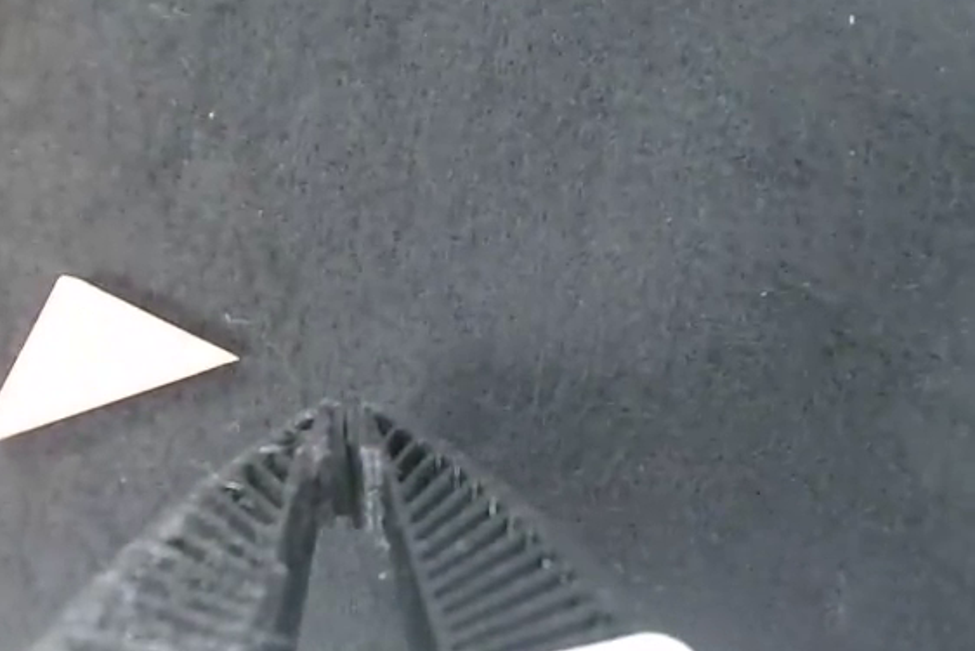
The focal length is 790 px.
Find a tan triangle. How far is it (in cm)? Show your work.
Pixel: (92, 361)
Opposite edges: (64, 277), (107, 403)
Size in pixels = √((107 − 64)² + (403 − 277)²) = 133 px
Actual size ≈ 2.5 cm
Distance = focal length × actual size / size in pixels = 790 × 2.5 / 133 = 14.8 cm
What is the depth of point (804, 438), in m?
0.167
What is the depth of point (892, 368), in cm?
16.9
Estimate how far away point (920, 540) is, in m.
0.168
